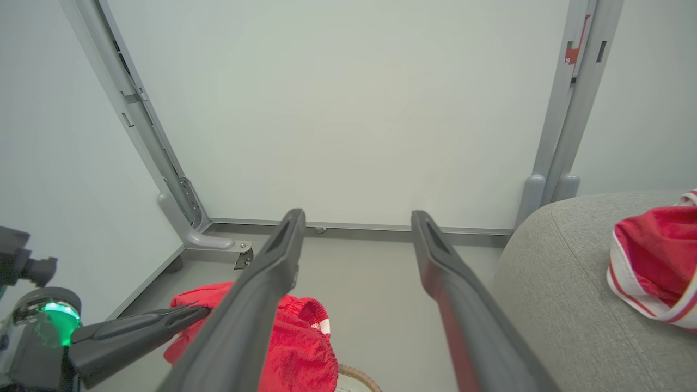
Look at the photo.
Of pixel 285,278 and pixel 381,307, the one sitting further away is pixel 381,307.
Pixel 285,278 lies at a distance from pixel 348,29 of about 598 millimetres.
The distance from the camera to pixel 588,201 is 337 millimetres.
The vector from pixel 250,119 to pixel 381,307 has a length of 591 millimetres.
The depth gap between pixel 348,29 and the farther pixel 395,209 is 222 millimetres.
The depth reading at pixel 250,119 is 703 millimetres.
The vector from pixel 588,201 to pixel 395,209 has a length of 456 millimetres.
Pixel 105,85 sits 608 millimetres from the camera.
